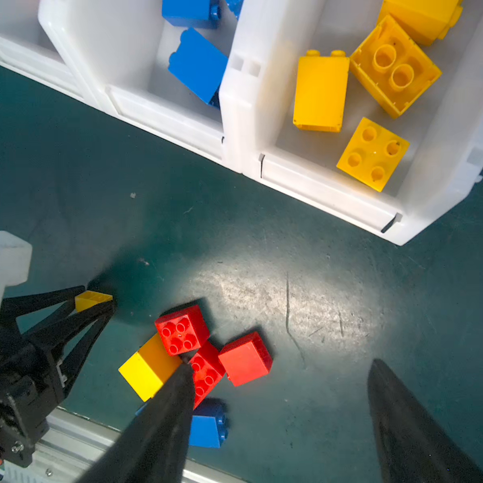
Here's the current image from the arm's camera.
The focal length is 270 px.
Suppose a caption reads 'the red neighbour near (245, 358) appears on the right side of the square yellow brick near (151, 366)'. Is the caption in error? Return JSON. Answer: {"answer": "no"}
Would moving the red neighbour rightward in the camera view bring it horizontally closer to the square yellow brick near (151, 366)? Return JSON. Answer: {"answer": "no"}
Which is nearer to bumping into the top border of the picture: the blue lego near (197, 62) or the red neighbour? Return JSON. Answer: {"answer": "the blue lego"}
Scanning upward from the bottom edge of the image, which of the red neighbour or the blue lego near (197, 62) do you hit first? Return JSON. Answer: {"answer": "the red neighbour"}
